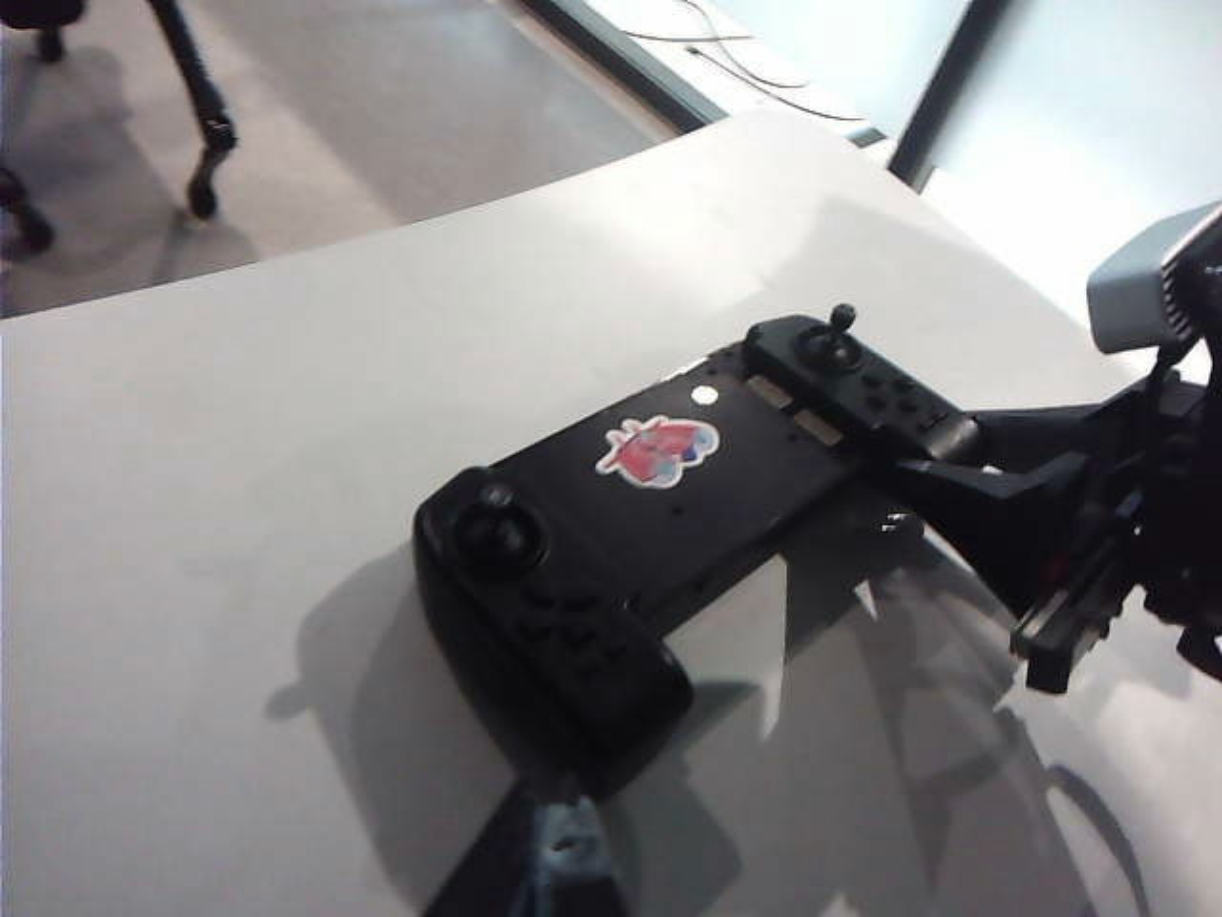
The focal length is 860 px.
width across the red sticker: 3.7 cm
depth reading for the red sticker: 32.6 cm
